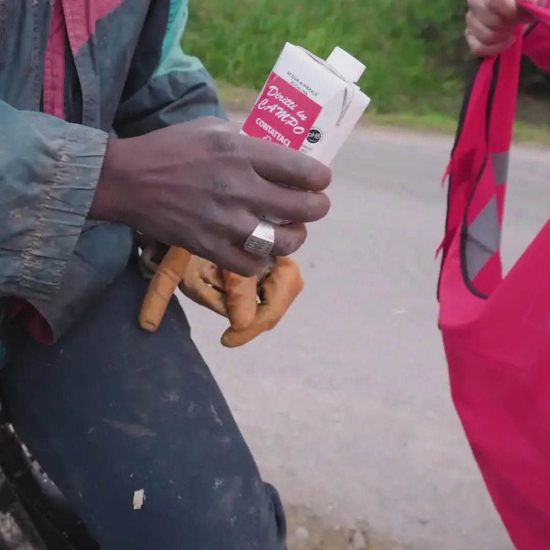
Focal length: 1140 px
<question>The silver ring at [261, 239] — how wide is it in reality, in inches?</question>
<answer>That'd be about 1.0 in.</answer>
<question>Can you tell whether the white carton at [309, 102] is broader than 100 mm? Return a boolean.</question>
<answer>false</answer>
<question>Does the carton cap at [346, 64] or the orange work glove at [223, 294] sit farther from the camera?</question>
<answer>The orange work glove is deeper.</answer>
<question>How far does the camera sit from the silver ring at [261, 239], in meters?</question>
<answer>Roughly 0.806 m from the viewpoint.</answer>
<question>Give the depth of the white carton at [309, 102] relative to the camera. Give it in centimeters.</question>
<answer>The camera is 80.2 cm from the white carton at [309, 102].</answer>
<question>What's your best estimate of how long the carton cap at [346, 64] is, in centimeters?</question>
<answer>I'd say 2.7 cm.</answer>
